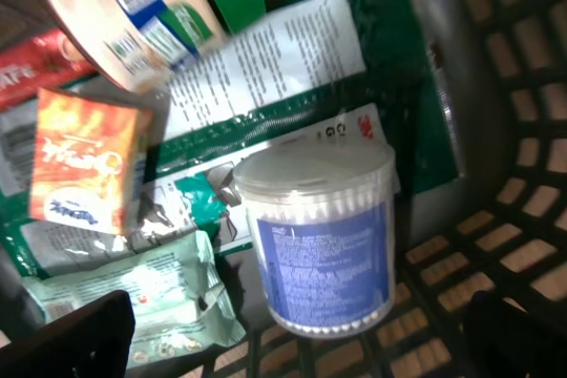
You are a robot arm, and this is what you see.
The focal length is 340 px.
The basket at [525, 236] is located 140 millimeters from the end effector's fingertips.
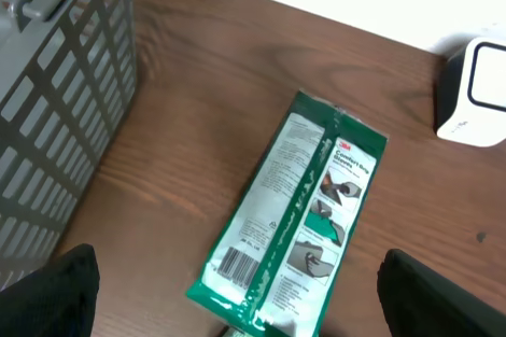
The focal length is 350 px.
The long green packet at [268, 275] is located 290 millimeters from the end effector's fingertips.
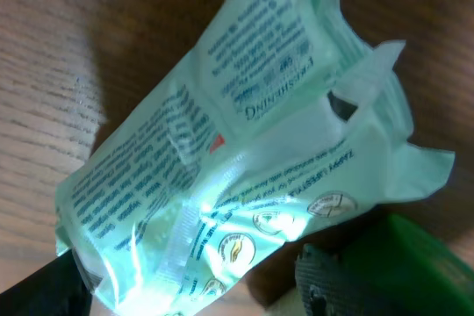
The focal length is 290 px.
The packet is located 48 millimeters from the end effector's fingertips.
